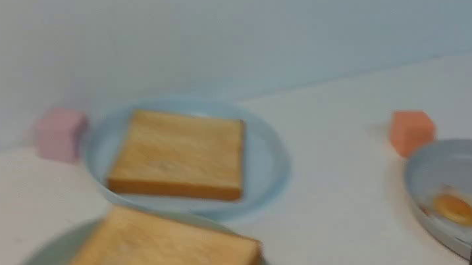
> What's the actual width across the pink block at pixel (58, 127) (m)? Answer in JSON.
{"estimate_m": 0.039}
> How much distance separates the camera from the pink block at pixel (58, 127) (m)? Answer in JSON.
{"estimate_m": 0.542}
